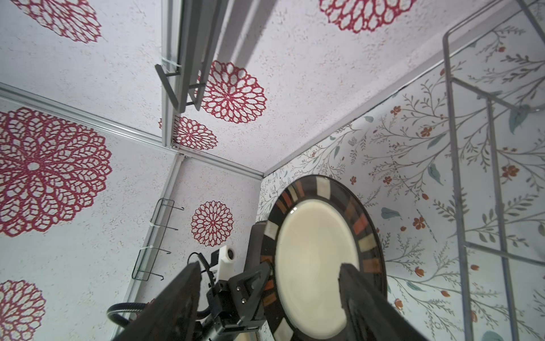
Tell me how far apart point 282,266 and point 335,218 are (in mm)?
130

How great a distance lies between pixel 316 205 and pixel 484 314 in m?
0.198

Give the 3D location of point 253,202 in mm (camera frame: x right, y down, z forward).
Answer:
(-81, 161, 897)

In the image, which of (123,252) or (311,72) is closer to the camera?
(311,72)

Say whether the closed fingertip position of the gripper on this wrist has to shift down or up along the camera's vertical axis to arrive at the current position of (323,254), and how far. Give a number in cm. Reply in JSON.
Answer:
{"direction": "down", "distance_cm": 6.6}

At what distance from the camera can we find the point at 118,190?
66.5cm

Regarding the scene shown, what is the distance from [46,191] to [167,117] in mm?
428

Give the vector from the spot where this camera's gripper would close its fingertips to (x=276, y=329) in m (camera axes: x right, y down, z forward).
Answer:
(0.009, 0.168, 0.178)

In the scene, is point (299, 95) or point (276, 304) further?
point (299, 95)

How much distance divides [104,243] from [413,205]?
0.833m

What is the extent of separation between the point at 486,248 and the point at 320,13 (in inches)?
14.89

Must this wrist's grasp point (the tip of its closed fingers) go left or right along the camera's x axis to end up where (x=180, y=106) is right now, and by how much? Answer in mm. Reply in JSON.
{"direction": "left", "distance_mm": 169}

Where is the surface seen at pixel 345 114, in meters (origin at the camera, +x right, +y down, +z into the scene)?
(0.197, -0.128, 0.504)

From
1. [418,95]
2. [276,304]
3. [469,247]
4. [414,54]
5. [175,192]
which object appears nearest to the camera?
[469,247]

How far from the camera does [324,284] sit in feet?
0.849

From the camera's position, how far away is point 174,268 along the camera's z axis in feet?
2.224

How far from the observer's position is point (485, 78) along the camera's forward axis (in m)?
0.253

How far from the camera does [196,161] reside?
2.709 ft

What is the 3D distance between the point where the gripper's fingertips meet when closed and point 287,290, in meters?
0.240

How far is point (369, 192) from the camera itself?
360mm

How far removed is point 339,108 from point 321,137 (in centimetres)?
9.3

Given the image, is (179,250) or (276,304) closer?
(276,304)

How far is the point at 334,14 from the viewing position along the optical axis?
320 mm

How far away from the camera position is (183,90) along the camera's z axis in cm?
32.1

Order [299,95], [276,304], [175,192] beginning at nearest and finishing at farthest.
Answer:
[276,304] → [299,95] → [175,192]

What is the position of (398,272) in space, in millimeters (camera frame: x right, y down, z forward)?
(188, 146, 278)

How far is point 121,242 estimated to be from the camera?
0.629m
